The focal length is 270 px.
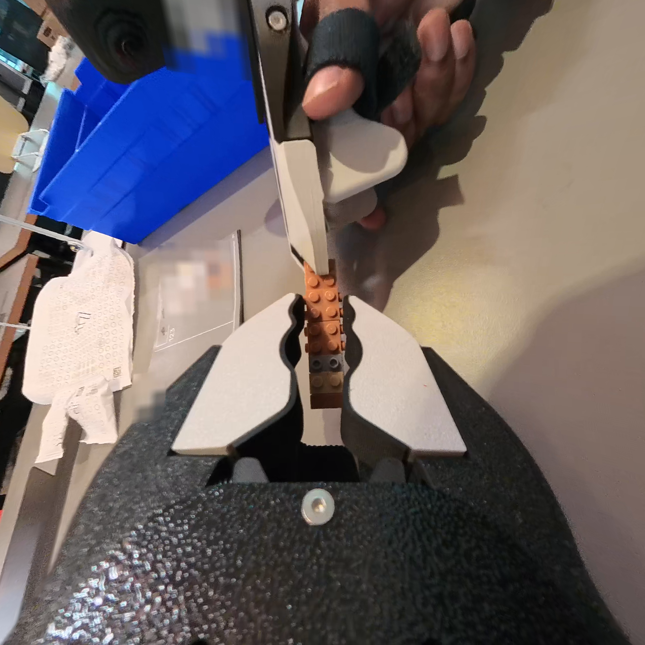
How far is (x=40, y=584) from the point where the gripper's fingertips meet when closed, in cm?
44.6

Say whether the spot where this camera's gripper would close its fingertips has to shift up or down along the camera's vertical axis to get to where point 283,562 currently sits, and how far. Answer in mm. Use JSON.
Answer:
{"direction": "down", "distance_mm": 49}

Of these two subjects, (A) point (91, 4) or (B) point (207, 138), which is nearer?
(A) point (91, 4)

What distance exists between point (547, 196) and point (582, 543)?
0.508 ft

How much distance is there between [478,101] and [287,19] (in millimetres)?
136

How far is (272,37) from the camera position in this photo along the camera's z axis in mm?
97

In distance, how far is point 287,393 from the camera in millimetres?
75

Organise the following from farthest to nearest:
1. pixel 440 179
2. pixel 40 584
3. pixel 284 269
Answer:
pixel 40 584 > pixel 284 269 > pixel 440 179

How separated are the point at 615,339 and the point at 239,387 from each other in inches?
5.97

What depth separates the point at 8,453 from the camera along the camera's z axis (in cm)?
117.6

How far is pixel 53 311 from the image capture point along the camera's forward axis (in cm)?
35.9

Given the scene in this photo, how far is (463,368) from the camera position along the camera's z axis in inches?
5.49

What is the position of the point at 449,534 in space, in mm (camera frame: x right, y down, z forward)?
(22, 36, 46)

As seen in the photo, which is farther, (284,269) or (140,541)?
(284,269)

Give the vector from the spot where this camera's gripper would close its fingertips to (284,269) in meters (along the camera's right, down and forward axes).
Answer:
(-0.030, -0.032, 0.077)

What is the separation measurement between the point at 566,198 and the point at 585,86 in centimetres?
6.4

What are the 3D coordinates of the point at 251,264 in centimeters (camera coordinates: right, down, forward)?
(-6.3, -5.2, 24.2)

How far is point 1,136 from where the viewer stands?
1285 mm

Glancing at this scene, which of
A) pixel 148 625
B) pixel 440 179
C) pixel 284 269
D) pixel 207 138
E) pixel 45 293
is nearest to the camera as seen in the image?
pixel 148 625

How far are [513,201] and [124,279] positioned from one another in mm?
398

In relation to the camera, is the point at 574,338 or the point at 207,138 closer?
the point at 574,338

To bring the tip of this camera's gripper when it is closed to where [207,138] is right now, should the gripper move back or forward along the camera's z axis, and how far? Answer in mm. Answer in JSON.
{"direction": "forward", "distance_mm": 108}

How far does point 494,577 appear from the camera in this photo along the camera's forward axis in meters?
0.041

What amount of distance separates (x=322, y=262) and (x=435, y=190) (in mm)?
99

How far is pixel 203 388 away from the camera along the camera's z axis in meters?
0.077

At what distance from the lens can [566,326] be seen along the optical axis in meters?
0.123

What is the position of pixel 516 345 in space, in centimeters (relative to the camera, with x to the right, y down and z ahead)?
(9.3, 1.1, 13.0)
